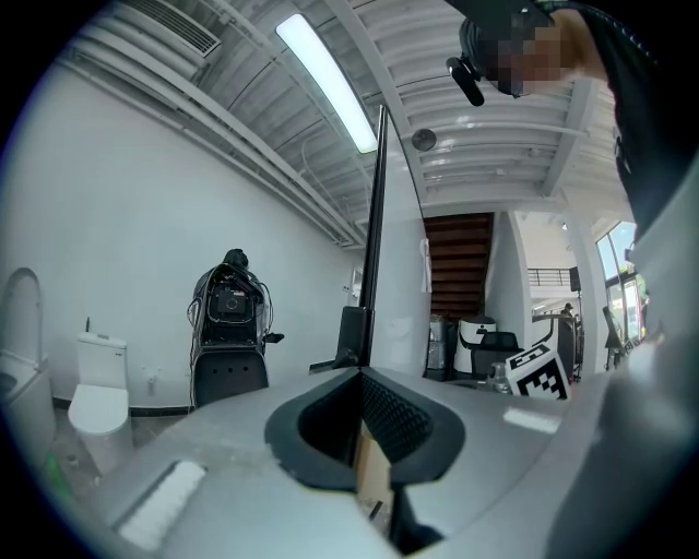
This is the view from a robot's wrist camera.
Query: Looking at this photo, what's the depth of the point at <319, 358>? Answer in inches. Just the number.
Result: 100.5
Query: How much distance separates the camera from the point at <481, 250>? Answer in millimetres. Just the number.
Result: 2232
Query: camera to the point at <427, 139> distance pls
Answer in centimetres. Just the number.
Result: 102.7
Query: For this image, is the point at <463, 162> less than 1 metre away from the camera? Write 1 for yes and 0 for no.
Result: 0
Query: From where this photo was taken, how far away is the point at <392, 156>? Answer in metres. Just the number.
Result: 0.331
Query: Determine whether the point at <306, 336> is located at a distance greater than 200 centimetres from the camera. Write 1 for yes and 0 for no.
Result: 1
